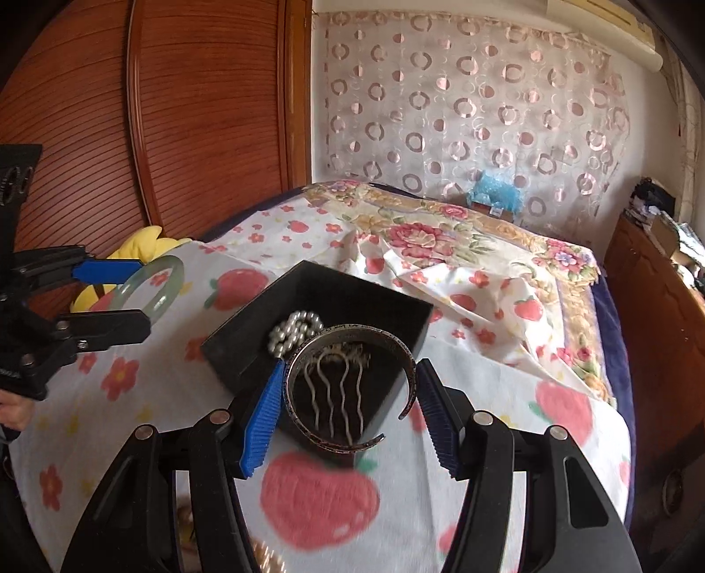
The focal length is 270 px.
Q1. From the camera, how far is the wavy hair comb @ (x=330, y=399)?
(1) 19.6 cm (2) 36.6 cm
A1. 1

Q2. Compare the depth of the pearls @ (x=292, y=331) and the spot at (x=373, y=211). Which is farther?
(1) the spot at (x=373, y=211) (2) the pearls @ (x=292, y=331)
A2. 1

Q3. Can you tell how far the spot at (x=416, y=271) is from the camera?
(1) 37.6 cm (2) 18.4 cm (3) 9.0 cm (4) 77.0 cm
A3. 4

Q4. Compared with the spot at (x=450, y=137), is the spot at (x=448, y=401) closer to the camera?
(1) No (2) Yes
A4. 2

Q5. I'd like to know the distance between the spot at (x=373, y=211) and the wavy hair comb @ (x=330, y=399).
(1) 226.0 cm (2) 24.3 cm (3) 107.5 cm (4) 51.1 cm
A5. 3

